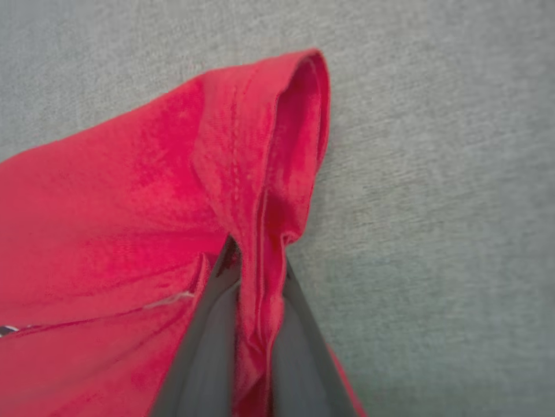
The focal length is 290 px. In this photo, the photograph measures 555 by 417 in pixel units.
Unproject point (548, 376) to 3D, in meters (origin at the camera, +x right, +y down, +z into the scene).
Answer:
(0.087, 0.054, 0.096)

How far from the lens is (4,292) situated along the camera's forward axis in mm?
134

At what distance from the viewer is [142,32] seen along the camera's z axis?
0.435ft

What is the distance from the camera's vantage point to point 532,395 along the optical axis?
9.7 centimetres

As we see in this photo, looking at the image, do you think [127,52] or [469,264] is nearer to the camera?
[469,264]

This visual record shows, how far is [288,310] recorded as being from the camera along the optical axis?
0.230 feet

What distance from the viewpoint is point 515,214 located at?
3.83 inches

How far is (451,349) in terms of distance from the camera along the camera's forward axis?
0.330 ft

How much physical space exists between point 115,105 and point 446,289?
16.1cm

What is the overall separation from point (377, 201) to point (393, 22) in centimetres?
6.7

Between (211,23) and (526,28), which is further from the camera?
(211,23)

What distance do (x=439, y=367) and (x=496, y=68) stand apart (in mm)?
103

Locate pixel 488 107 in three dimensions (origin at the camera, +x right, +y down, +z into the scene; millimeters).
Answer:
(70, -33, 100)

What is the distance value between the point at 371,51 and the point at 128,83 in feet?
0.362

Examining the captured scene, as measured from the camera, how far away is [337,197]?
4.25 inches

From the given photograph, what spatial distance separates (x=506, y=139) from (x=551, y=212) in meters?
0.026

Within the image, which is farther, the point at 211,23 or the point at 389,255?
the point at 211,23

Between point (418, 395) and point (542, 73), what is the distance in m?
0.115

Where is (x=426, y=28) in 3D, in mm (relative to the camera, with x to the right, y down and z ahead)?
(54, -65, 106)

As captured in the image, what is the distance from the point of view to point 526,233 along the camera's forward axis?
0.317 feet

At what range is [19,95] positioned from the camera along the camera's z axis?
0.148m
